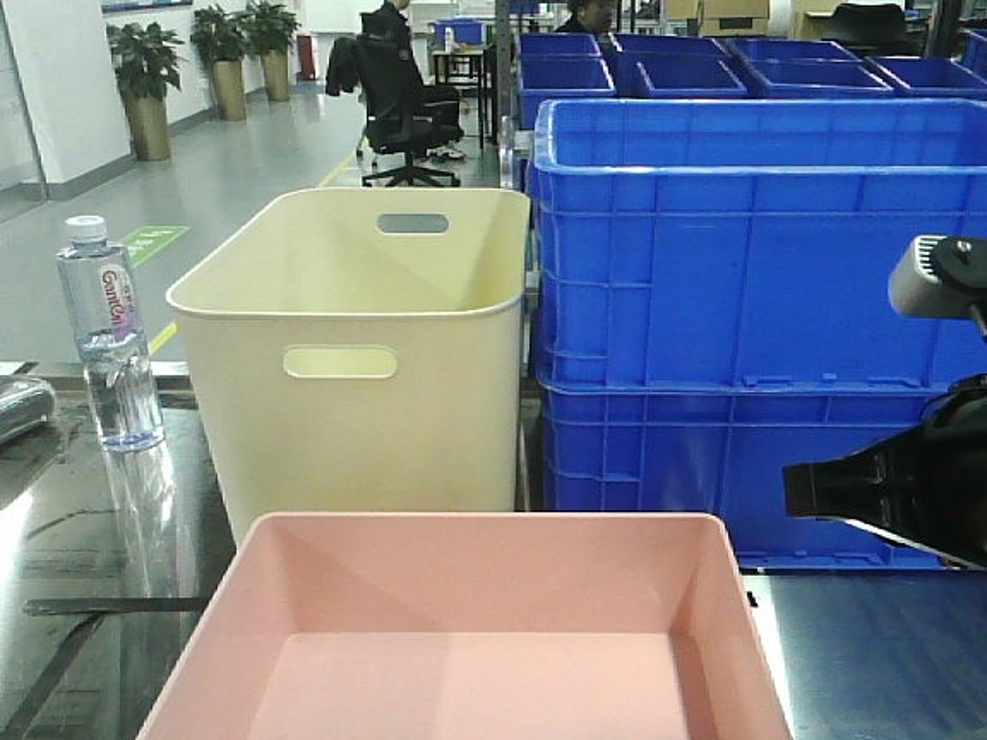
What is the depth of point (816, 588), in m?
0.676
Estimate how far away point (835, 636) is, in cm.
62.3
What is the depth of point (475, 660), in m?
0.595
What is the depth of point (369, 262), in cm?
91.0
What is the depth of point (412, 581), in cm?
60.2
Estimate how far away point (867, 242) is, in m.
0.575
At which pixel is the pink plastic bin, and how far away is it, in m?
(494, 667), 0.589 m
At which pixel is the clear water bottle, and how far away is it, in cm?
(101, 280), 79.0 cm
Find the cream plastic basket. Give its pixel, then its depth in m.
(343, 355), 0.947 m
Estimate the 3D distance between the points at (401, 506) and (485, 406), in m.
0.104
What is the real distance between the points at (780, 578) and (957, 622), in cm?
13.1
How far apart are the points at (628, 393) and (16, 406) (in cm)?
64.1
